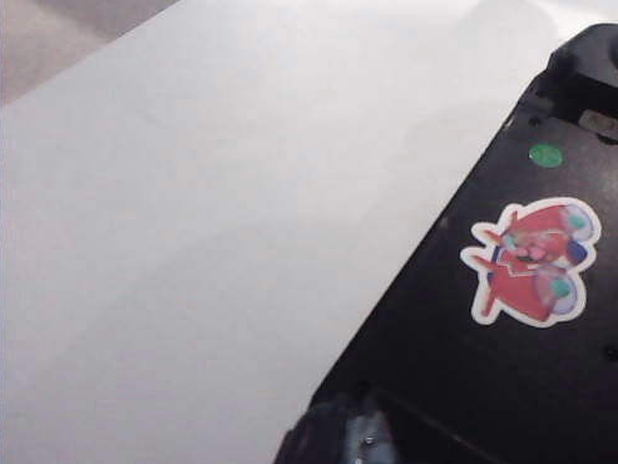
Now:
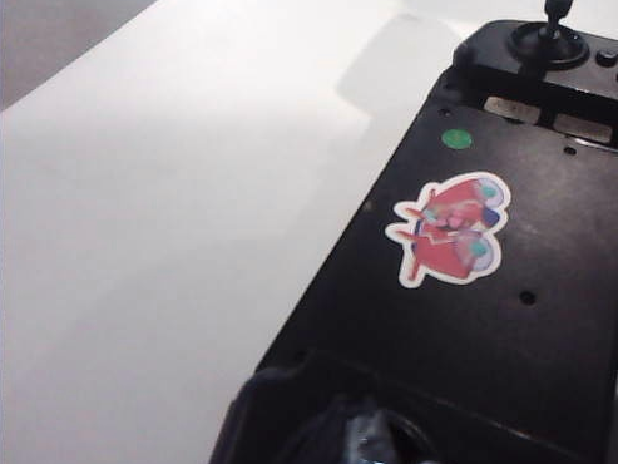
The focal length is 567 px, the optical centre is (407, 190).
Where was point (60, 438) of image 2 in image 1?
[109, 422]
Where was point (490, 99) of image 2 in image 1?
[586, 113]
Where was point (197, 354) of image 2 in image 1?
[251, 351]
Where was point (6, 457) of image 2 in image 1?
[54, 435]
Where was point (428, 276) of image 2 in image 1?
[503, 313]
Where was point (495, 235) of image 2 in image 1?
[581, 274]
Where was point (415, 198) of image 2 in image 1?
[495, 220]
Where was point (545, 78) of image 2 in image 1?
out of view
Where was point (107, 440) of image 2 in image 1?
[155, 432]
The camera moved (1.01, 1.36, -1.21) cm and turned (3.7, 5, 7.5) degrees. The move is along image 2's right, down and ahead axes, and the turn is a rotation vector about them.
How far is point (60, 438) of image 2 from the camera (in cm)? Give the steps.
Same point in image 1: (109, 422)
Lens distortion: small
Without the rotation = (109, 422) rotated by (-3.7, -5, -7.5) degrees = (71, 523)
Parallax in y = 523 - 438 = 85 px
Pixels from centre = 523 - 190 = 333 px
Depth = (focal length * move down - pixels from centre * move ahead) / parallax = (567 * 1.36 - 333 * (-1.21)) / 85 = (771.12 - (-402.93)) / 85 = 1174.05 / 85 = 13.8 cm
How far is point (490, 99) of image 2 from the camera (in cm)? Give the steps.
Same point in image 1: (586, 113)
Lens distortion: small
Without the rotation = (586, 113) rotated by (-3.7, -5, -7.5) degrees = (523, 132)
Parallax in x = 523 - 490 = 33 px
Pixels from centre = 523 - 407 = 116 px
Depth = (focal length * move right - pixels from centre * move ahead) / parallax = (567 * 1.01 - 116 * (-1.21)) / 33 = (572.67 - (-140.36)) / 33 = 713.03 / 33 = 21.6 cm
